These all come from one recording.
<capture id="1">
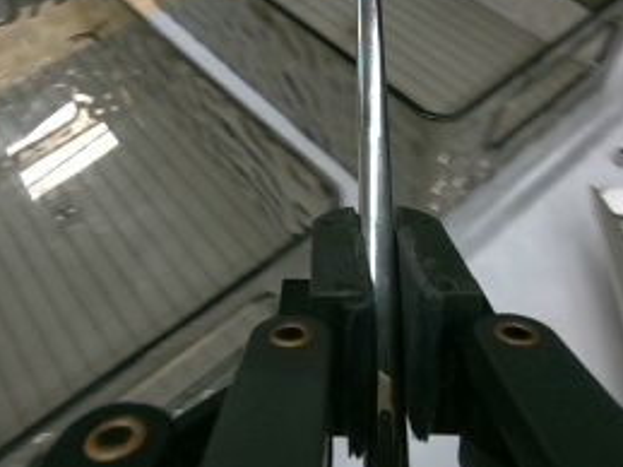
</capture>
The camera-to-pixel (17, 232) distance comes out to 0.260 meters.
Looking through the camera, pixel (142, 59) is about 0.264 meters away.
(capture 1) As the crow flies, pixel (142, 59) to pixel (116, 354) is 0.145 meters.
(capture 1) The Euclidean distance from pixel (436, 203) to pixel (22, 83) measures 0.258 meters.
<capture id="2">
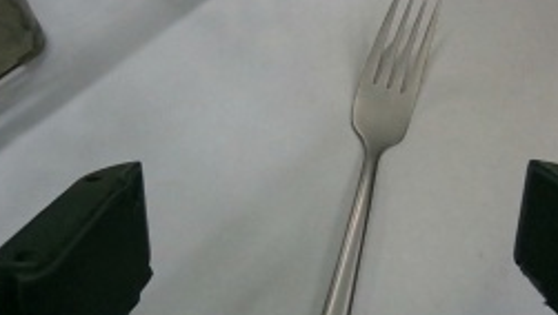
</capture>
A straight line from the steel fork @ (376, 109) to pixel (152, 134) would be 0.087 meters long.
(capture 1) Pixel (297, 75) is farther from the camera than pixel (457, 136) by 0.052 meters.
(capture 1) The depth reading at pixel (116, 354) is 0.223 meters.
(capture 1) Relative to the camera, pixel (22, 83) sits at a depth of 0.316 meters.
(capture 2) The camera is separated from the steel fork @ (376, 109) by 0.192 meters.
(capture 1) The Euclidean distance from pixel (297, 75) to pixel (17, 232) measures 0.156 meters.
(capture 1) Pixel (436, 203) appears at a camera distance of 0.226 meters.
